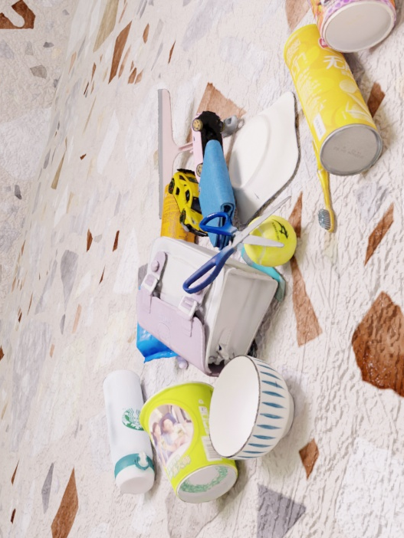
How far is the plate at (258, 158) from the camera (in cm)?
100.2
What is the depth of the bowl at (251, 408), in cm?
80.1
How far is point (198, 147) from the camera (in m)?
1.194
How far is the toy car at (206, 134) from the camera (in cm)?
111.4
